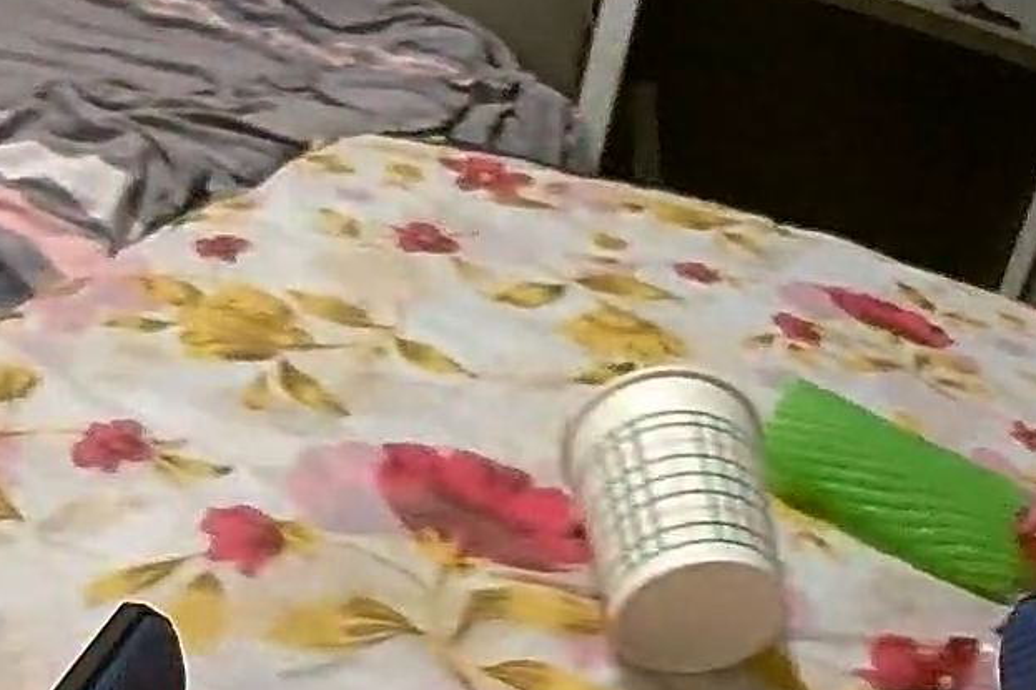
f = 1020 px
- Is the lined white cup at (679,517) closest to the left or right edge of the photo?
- right
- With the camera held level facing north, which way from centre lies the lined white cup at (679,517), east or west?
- east
